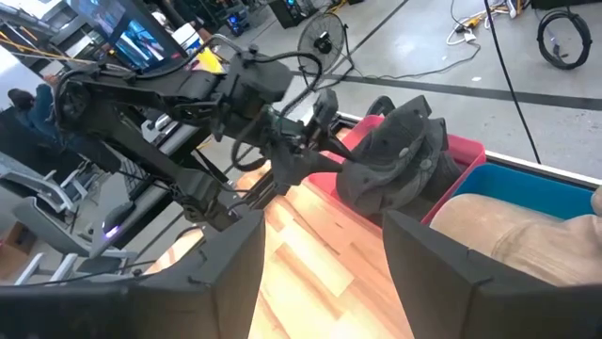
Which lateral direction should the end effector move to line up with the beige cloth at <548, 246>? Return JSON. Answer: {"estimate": "right"}
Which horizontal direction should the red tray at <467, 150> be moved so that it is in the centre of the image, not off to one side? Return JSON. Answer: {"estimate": "left"}
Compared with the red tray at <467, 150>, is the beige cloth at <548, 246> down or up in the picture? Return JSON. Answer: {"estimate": "down"}
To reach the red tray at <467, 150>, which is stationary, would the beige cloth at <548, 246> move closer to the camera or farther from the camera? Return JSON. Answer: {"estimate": "farther"}
